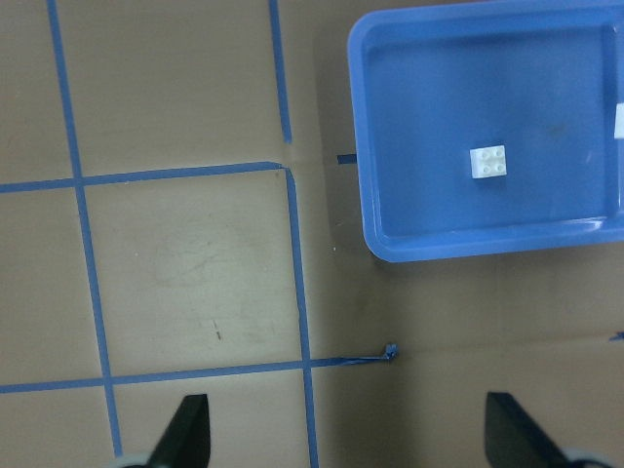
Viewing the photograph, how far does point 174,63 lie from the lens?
505 millimetres

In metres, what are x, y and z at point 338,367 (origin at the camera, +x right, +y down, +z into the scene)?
(0.030, 0.161, 0.554)

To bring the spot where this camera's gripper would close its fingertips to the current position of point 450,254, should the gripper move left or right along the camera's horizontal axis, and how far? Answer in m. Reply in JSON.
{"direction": "right", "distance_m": 0.141}

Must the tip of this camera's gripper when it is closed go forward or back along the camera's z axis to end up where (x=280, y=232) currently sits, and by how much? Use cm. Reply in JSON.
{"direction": "forward", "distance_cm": 37.1}

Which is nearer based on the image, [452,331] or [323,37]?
[323,37]

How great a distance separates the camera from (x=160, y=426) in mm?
557

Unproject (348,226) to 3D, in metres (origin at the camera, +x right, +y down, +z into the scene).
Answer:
(0.040, -0.011, 0.533)

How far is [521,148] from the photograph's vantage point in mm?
525

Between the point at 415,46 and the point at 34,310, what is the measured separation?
539mm

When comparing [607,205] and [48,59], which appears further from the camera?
[607,205]

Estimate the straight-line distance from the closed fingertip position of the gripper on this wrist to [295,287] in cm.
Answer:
38.1

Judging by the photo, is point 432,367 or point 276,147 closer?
point 276,147

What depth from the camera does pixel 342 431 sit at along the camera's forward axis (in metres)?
0.564

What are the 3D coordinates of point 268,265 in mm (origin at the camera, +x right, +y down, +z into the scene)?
(-54, 35, 536)

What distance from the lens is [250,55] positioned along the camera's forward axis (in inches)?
19.93

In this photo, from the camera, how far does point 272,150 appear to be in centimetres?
52.0

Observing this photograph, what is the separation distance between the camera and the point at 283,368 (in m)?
0.552

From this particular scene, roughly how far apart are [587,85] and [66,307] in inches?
25.99

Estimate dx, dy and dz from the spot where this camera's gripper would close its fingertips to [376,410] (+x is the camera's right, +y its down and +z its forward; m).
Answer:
(0.065, 0.160, 0.402)

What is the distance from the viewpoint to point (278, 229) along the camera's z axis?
53.1 centimetres

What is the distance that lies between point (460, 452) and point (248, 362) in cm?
29.3

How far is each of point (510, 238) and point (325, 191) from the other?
0.709 ft

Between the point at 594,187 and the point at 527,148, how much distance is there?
0.307ft

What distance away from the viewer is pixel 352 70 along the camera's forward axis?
0.479m

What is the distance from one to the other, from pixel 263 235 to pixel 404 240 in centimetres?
16.5
